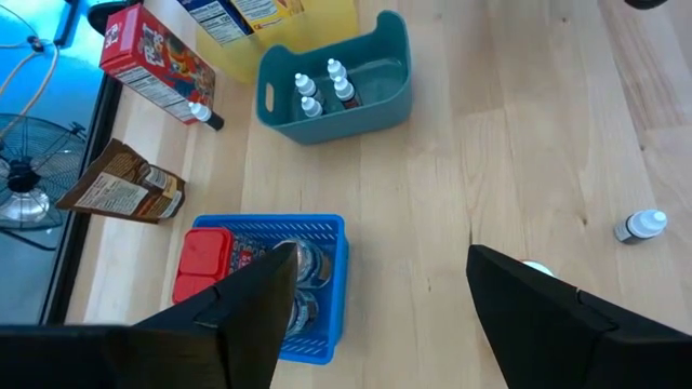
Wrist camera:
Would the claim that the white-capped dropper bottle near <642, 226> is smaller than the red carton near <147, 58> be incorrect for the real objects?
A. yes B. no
B. no
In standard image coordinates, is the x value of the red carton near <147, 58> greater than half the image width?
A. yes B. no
B. no
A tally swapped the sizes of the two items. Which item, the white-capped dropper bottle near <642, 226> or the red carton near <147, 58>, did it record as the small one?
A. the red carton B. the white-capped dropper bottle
A. the red carton
